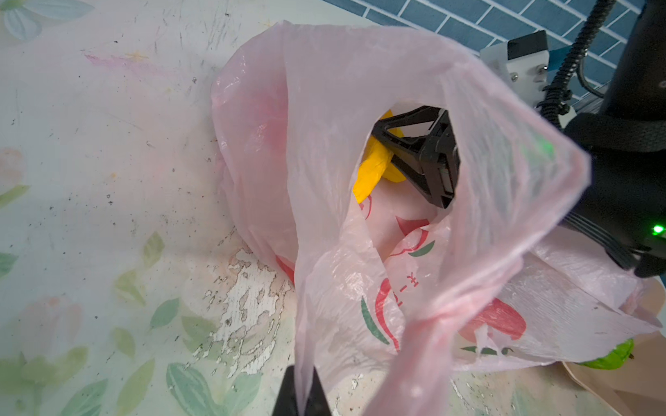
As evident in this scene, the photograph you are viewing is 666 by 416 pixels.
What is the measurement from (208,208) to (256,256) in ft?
0.220

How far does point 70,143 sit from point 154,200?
0.302 feet

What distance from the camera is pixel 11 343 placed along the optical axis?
0.166m

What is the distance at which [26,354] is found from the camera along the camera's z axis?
0.550 feet

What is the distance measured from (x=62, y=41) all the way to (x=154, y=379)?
341 millimetres

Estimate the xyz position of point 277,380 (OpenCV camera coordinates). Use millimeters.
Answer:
(-50, 142, 235)

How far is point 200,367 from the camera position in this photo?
0.213 metres

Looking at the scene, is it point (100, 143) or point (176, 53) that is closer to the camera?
point (100, 143)

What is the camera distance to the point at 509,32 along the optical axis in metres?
0.642

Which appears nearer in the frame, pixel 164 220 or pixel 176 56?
pixel 164 220

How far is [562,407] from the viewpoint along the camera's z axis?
1.207 ft

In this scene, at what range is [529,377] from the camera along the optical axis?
0.364m

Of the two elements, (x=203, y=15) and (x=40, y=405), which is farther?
(x=203, y=15)

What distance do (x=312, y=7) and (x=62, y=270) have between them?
505 mm

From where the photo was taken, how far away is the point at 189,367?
20.9cm

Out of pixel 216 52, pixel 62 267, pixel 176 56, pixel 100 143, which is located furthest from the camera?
pixel 216 52

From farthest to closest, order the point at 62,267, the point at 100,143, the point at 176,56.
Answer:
the point at 176,56
the point at 100,143
the point at 62,267

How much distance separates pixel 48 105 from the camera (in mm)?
239

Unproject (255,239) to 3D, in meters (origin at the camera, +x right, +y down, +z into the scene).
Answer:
(-0.077, 0.030, 0.262)

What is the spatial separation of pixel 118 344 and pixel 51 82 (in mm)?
254

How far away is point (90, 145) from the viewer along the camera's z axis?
24.1 cm

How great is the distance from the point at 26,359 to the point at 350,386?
0.258 meters

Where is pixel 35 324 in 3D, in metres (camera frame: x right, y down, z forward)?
(-0.222, 0.081, 0.175)
